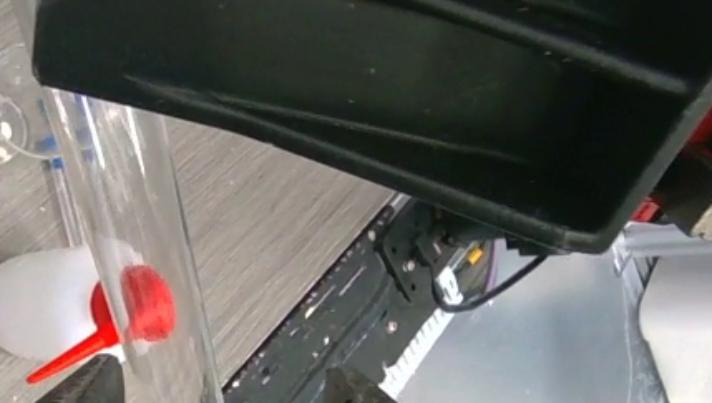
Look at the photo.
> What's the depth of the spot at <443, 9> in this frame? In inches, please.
About 3.6 in from the camera.
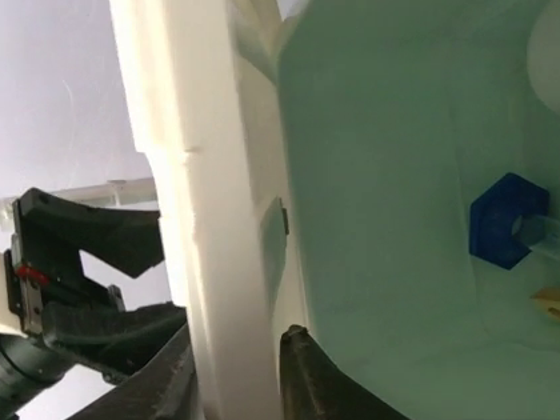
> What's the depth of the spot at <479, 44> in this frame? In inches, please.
About 14.0 in from the camera.
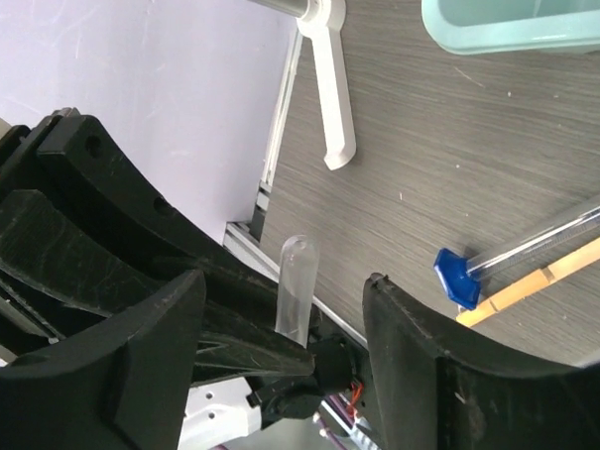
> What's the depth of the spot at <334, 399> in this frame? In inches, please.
About 20.5 in from the camera.
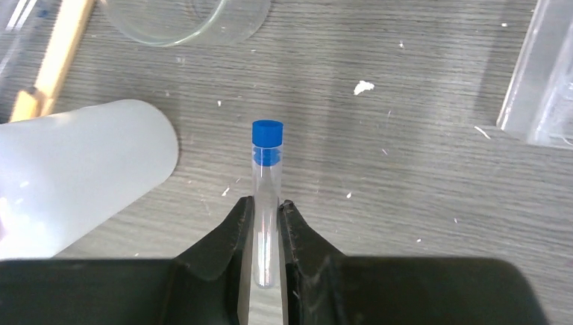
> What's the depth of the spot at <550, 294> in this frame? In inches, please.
About 7.5 in from the camera.
